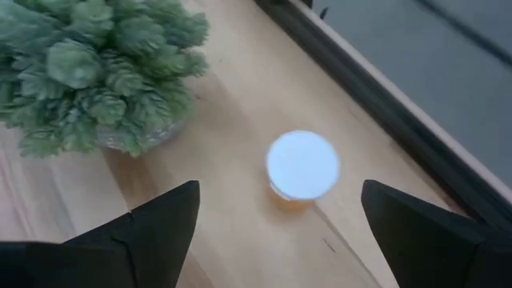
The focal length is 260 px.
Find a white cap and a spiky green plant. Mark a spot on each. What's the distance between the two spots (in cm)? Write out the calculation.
White cap: at (302, 162), depth ≈ 16.0 cm
Spiky green plant: at (98, 56), depth ≈ 13.8 cm
Difference in the image plane ≈ 12.7 cm
Depth difference = 16.0 - 13.8 = 2.2 cm
Total distance = sqrt(difference in the image plane^2 + depth difference^2) = sqrt(12.7^2 + 2.2^2) = 12.9 cm
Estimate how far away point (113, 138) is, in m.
0.199
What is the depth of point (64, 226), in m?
0.210
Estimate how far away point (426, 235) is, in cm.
7.1
